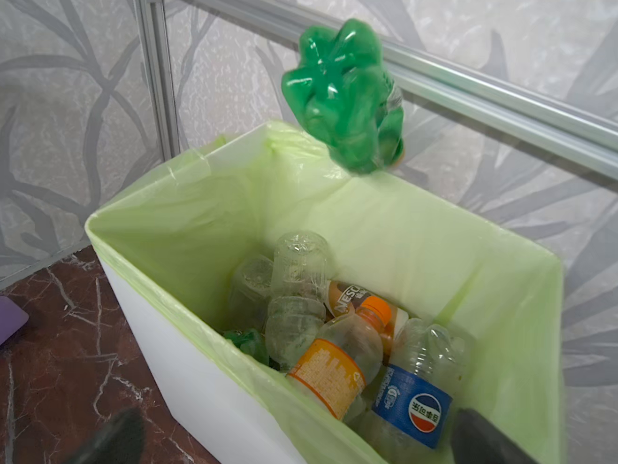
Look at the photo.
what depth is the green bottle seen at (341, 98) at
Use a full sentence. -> The estimated depth of the green bottle seen at (341, 98) from the camera is 8.1 in.
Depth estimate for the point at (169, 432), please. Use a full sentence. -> The point at (169, 432) is at a depth of 15.5 in.
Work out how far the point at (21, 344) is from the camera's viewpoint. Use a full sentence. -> From the lens, the point at (21, 344) is about 17.0 in away.
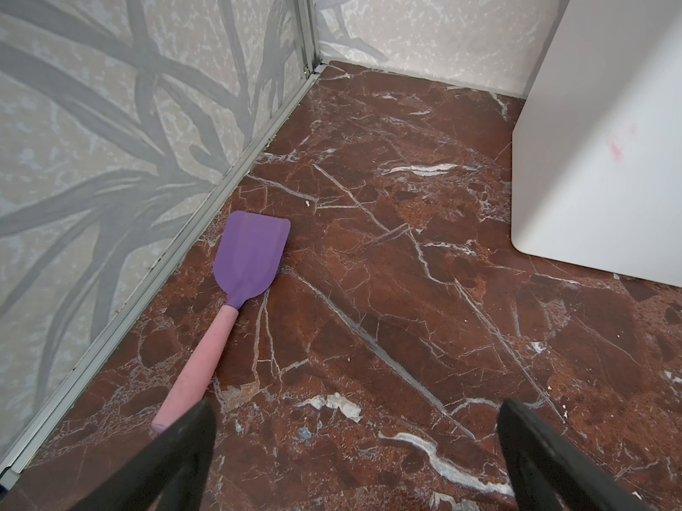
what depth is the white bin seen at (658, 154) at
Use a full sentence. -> The estimated depth of the white bin seen at (658, 154) from the camera is 6.8 in.
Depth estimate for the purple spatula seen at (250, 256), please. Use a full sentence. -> The purple spatula seen at (250, 256) is at a depth of 12.0 in.
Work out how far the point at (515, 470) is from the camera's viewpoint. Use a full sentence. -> From the lens, the point at (515, 470) is about 3.3 in away.
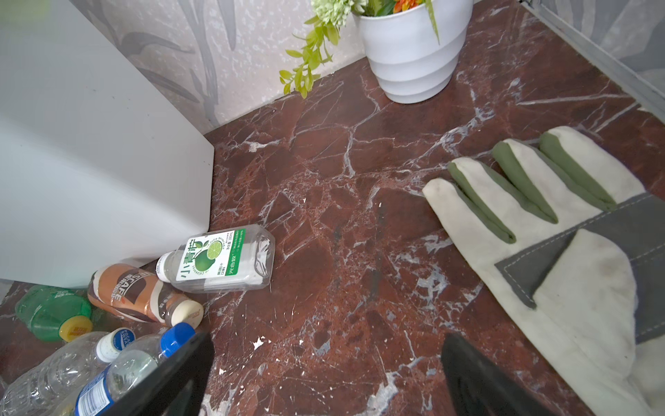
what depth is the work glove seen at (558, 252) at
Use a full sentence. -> The estimated depth of the work glove seen at (558, 252) from the camera is 7.1 in.
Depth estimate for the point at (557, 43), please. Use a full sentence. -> The point at (557, 43) is at a depth of 10.8 in.
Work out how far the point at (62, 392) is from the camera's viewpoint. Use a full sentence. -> From the lens, the point at (62, 392) is about 10.6 in away.
